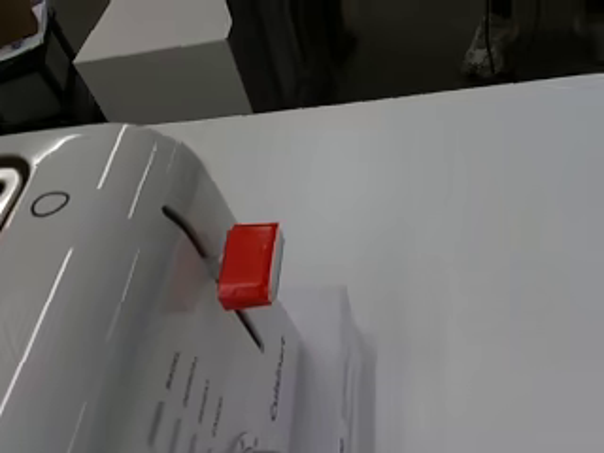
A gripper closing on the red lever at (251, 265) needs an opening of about 22 mm.
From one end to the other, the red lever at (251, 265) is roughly 36 mm.
